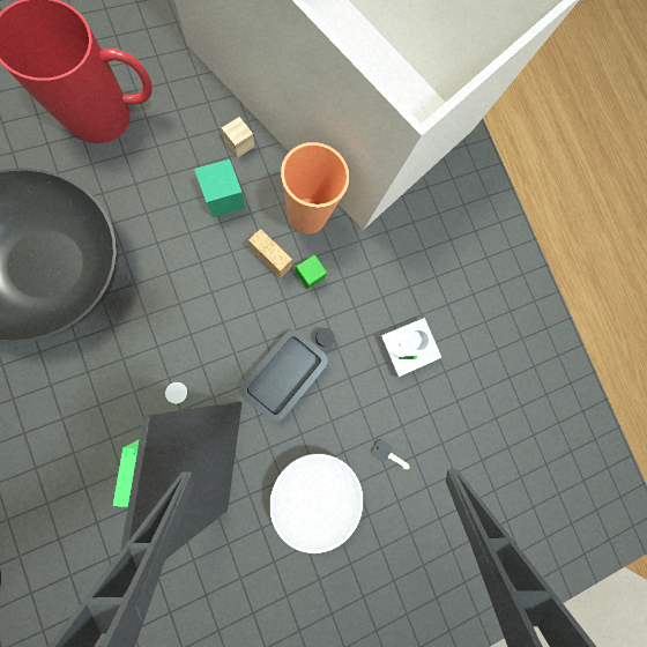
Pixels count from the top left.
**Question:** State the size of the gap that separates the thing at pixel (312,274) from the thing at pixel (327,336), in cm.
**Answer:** 5.4 cm

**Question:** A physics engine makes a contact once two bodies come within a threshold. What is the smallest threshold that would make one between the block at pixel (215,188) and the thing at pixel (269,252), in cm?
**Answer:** 4.6 cm

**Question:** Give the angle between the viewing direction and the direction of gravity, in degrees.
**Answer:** 10 degrees

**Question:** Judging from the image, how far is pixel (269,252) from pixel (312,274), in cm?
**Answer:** 5.6 cm

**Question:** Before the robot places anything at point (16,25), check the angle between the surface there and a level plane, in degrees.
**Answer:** 90 degrees

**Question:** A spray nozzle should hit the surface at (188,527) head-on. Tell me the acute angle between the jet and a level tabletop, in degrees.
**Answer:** 19 degrees

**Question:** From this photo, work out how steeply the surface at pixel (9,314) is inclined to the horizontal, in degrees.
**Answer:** 37 degrees

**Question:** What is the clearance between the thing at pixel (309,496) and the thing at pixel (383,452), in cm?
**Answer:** 3.9 cm

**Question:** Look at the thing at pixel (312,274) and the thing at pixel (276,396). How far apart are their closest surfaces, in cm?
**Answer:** 5.6 cm

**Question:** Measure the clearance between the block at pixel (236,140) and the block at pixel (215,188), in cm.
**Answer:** 2.8 cm

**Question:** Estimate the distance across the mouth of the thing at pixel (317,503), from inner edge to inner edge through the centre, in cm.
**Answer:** 9.8 cm

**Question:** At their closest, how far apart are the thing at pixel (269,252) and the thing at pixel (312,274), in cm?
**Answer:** 0.7 cm

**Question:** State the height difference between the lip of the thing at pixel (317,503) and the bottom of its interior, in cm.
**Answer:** 3.2 cm

